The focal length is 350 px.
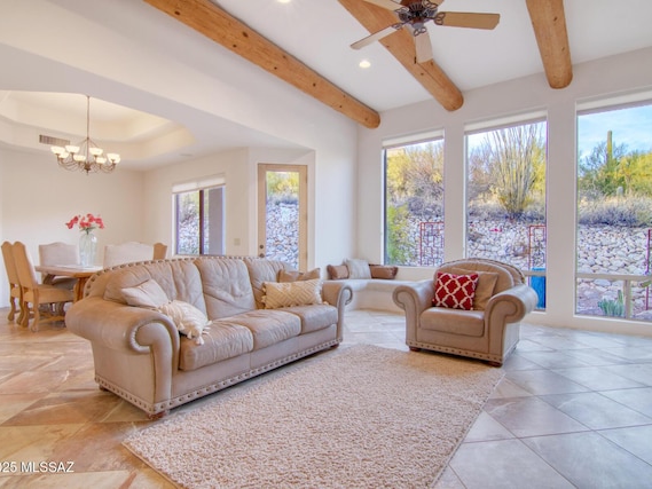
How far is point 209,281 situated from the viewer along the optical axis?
10.7 feet

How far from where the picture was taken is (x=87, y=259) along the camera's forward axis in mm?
5224

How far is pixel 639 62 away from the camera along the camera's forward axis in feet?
13.0

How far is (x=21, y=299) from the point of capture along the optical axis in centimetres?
469

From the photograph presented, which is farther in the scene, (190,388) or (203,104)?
(203,104)

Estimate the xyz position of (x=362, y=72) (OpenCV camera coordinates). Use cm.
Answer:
(49, -228, 462)

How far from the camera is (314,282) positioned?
367cm

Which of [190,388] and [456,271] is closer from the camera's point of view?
[190,388]

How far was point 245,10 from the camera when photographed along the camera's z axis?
3.38 metres

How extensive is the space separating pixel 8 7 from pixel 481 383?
4.53 m

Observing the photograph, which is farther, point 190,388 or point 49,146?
point 49,146

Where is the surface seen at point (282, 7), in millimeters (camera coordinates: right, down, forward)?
(-404, -2229, 3309)

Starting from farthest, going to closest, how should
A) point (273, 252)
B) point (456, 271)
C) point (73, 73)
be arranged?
point (273, 252) → point (456, 271) → point (73, 73)

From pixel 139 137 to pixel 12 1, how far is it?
3.87 metres

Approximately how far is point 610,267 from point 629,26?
2712mm

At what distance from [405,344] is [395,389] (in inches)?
49.0

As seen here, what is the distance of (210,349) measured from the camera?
7.94ft

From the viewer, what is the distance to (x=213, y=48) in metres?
3.79

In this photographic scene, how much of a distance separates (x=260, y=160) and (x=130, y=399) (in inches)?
151

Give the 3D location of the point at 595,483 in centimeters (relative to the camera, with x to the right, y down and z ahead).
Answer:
(126, 112, 158)

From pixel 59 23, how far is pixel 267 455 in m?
3.54

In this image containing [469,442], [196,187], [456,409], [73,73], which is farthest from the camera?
[196,187]

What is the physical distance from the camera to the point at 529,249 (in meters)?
4.78
